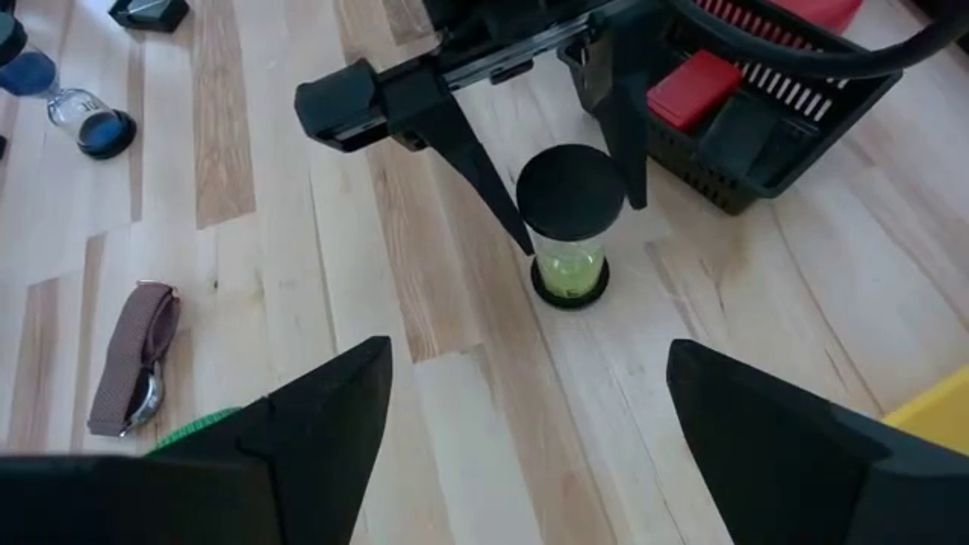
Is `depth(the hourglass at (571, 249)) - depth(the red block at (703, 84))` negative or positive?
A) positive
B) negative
B
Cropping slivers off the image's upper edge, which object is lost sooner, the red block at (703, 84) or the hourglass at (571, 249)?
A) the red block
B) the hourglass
A
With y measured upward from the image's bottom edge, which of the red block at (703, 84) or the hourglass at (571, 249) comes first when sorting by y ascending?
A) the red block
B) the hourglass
B
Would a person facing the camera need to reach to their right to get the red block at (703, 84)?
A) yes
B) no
B
